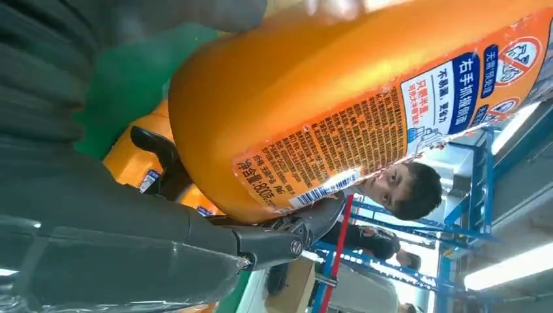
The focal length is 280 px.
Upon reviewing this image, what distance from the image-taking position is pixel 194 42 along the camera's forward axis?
14.69 inches

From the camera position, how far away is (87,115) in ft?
0.86

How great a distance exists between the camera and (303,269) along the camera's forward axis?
997 mm
